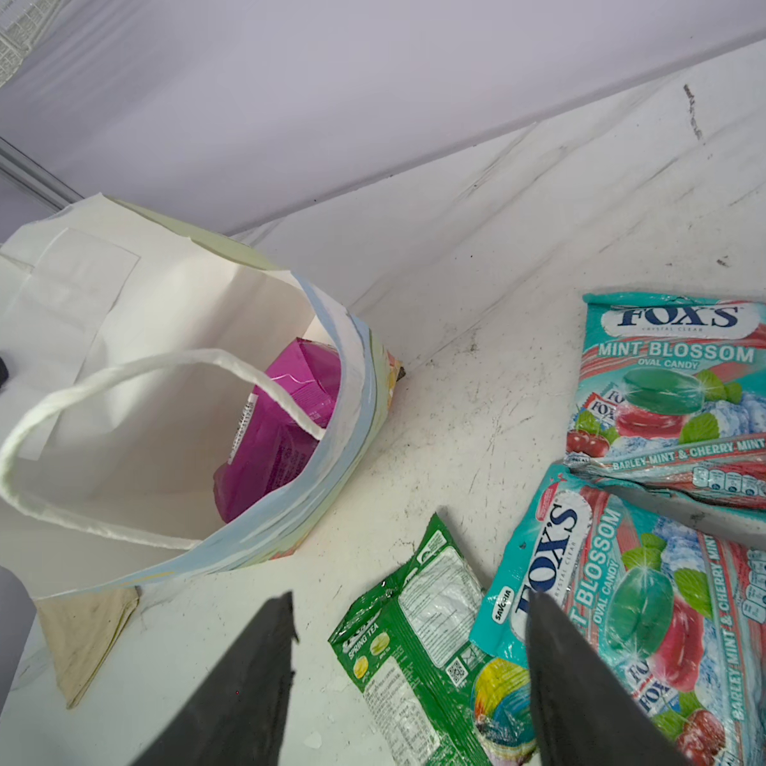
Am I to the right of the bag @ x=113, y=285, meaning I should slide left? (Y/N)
Y
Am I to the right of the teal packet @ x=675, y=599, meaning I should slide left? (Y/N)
N
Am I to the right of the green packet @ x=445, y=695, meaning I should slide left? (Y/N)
N
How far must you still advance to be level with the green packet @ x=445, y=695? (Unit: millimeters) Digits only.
108
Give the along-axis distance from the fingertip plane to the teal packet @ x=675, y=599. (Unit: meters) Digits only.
0.112
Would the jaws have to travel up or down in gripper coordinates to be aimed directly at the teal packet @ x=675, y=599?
down
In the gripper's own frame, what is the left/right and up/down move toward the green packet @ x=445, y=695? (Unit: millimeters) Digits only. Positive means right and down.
(29, 226)
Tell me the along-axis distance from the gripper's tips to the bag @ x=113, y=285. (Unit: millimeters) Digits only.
194
